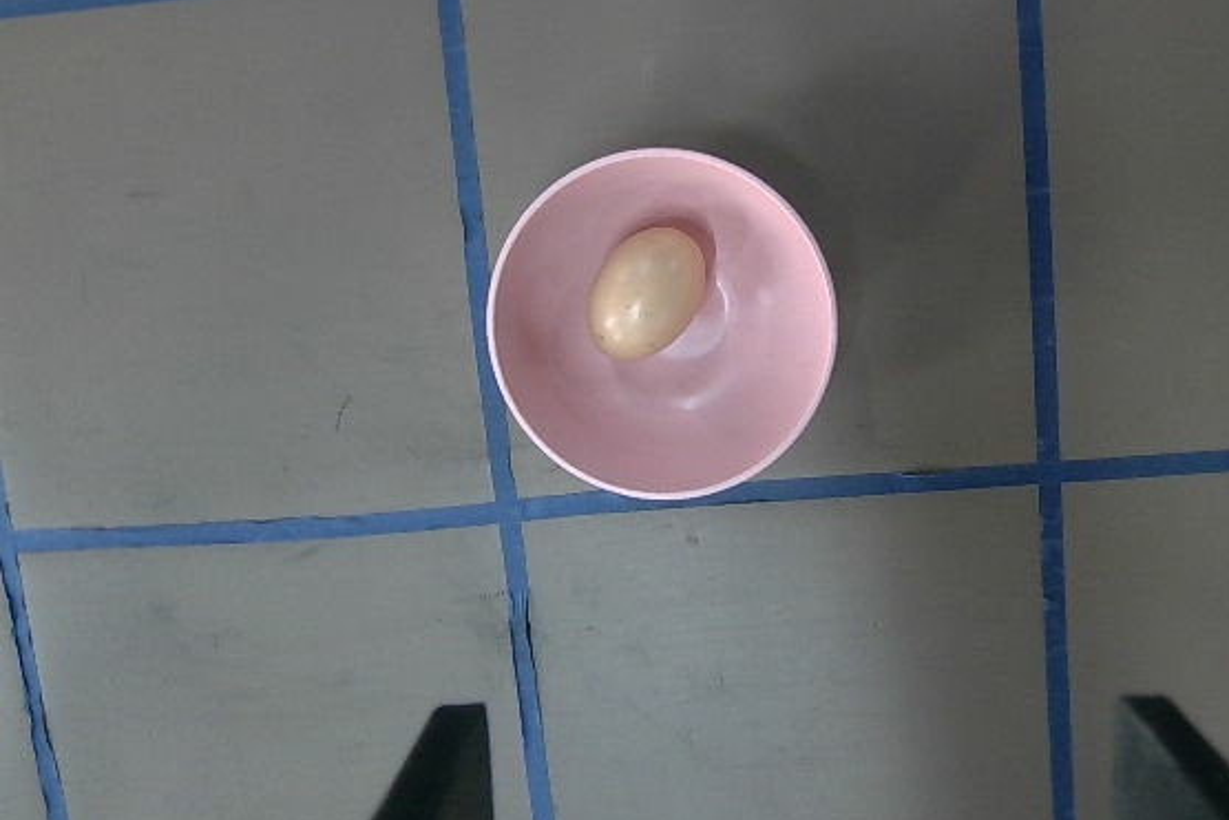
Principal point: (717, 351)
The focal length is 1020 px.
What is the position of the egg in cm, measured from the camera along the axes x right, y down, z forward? (-2.8, -2.2, 41.1)
